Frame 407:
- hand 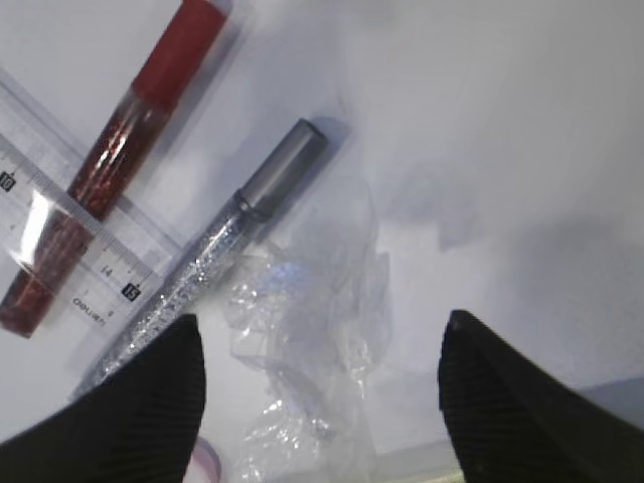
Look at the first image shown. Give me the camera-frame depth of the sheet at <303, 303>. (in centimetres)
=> 17.3 cm
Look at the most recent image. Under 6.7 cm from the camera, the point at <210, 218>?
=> no
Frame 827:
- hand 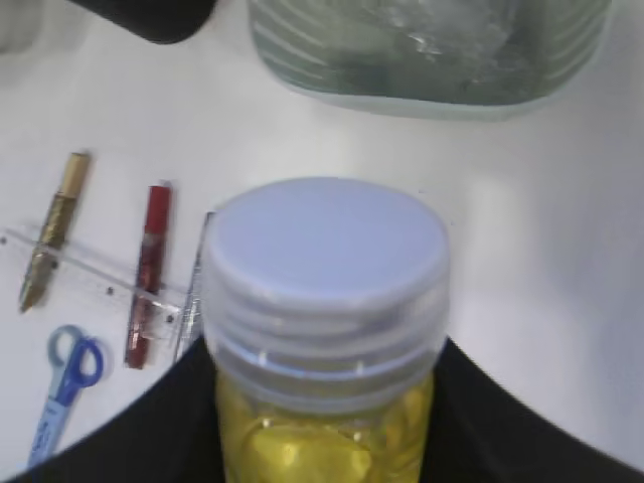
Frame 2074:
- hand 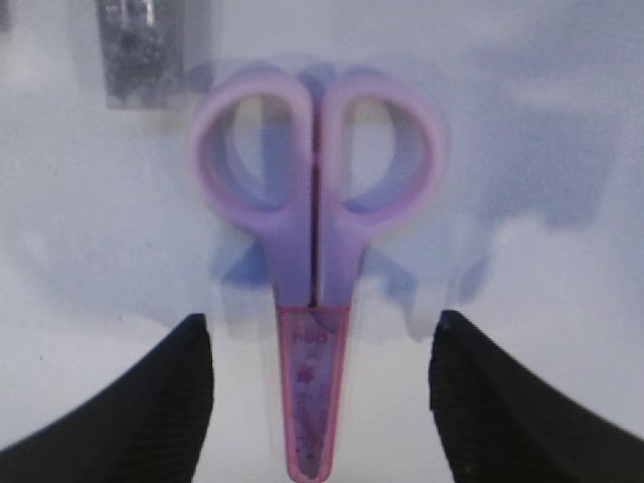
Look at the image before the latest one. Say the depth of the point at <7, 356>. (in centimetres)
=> 39.8 cm
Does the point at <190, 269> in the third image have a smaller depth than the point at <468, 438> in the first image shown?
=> no
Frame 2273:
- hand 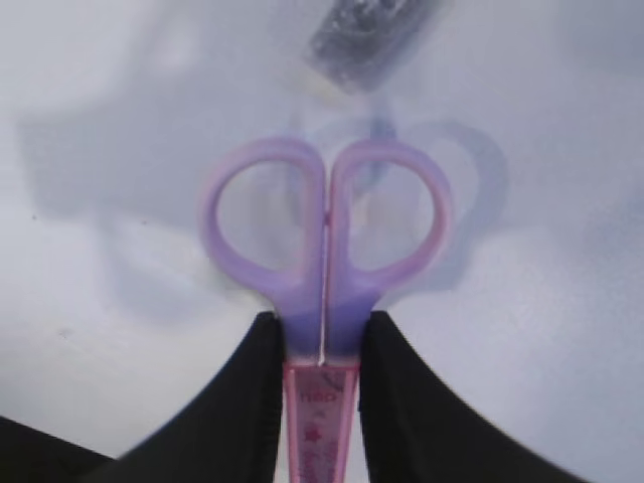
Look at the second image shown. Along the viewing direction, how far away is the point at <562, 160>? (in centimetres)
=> 27.1 cm
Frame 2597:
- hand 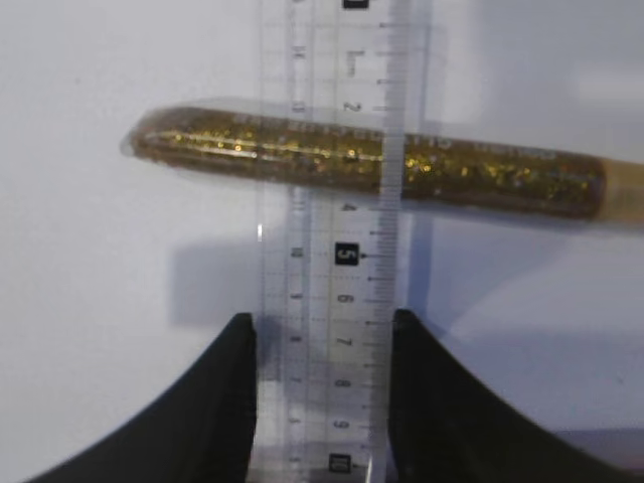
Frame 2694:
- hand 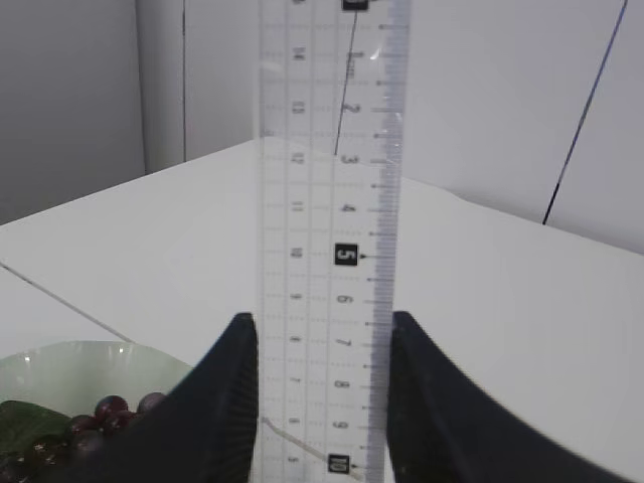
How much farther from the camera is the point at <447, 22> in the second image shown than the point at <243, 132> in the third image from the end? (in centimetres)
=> 13.0 cm
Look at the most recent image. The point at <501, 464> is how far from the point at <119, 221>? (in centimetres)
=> 67.8 cm
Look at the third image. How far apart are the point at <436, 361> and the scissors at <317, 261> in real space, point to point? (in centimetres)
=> 3.6 cm
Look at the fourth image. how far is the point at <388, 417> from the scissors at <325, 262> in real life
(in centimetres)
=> 3.7 cm
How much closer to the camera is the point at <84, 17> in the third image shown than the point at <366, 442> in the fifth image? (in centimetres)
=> 2.0 cm
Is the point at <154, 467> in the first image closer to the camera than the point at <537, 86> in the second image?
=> yes
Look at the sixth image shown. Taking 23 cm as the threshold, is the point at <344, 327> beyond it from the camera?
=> no
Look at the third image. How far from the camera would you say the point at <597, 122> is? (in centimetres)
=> 10.5 cm
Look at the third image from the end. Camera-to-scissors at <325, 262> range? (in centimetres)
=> 11.0 cm
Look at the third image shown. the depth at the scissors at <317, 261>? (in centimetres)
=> 11.5 cm
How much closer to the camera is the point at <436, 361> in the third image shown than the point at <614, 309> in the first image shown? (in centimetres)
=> 4.9 cm
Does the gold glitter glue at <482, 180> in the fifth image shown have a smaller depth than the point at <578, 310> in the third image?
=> yes
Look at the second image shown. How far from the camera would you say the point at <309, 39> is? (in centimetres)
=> 27.2 cm
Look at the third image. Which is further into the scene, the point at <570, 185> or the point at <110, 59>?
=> the point at <570, 185>
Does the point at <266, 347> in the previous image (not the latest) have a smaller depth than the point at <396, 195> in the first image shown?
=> yes
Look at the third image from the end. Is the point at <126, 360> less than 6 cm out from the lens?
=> no
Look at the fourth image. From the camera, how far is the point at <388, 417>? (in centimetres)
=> 8.4 cm
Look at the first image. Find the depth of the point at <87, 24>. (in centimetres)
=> 15.4 cm
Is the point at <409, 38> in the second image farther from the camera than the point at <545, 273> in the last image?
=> no
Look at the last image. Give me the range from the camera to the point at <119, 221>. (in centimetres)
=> 67.0 cm
